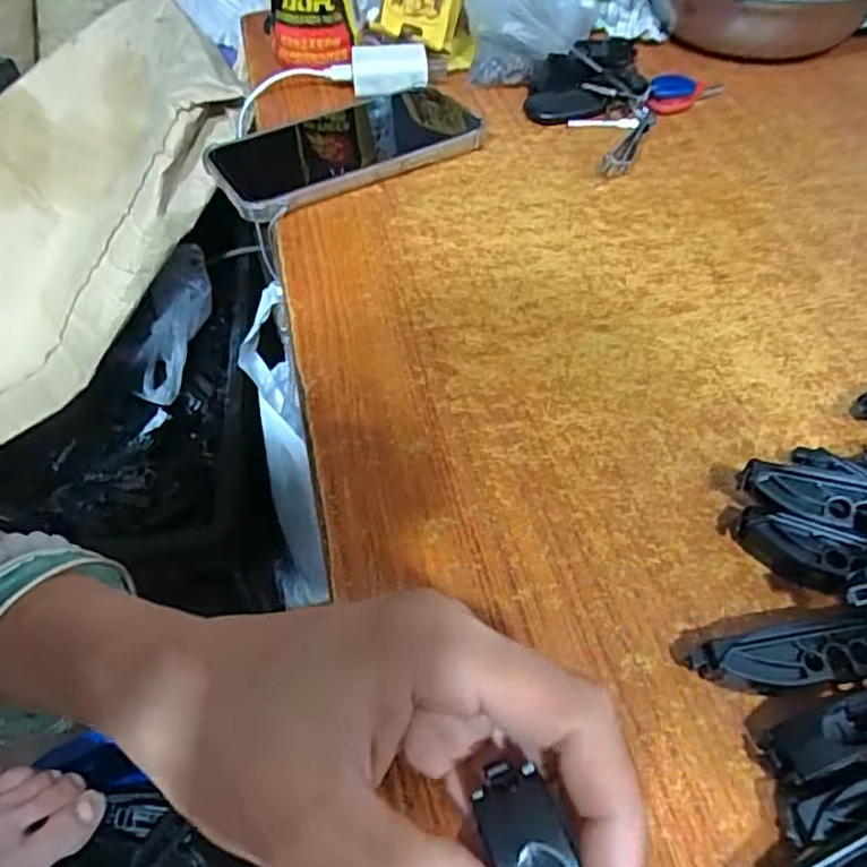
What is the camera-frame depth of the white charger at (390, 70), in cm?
49.4
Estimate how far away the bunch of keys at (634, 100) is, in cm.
47.3
